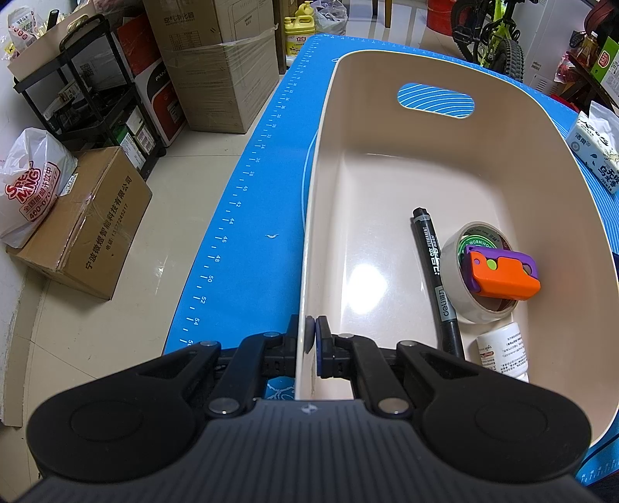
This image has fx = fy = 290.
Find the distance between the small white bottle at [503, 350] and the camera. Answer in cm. 17.8
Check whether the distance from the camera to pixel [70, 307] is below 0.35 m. no
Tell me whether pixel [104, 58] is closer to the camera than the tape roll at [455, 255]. no
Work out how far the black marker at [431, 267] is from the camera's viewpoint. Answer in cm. 22.8
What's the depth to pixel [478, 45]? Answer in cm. 69.9
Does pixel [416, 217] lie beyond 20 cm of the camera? yes
